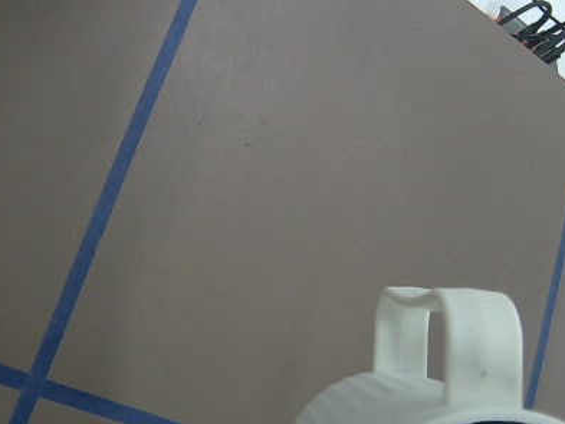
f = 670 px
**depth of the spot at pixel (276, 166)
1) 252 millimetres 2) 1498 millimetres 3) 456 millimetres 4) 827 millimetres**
3) 456 millimetres

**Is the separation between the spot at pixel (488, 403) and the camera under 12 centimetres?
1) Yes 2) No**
2) No

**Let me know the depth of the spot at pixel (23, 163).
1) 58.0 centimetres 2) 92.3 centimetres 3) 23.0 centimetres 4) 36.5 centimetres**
4) 36.5 centimetres

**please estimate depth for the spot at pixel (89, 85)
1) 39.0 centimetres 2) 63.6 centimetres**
1) 39.0 centimetres

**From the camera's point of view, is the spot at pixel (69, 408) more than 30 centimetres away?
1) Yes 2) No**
1) Yes

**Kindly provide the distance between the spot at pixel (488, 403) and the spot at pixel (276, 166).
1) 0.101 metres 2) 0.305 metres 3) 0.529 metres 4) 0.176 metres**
2) 0.305 metres

